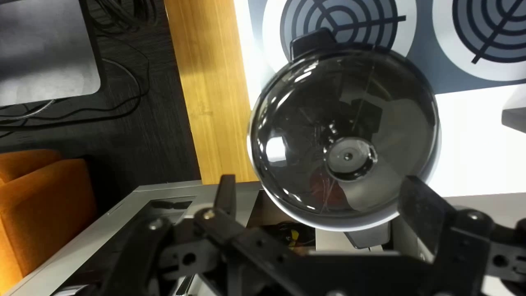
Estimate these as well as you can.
**Moving sideways at a steady speed, the lid would exit the picture quickest by heading which way, right or left?**
right

**Was the camera aimed too far right to have the lid centred?**
no

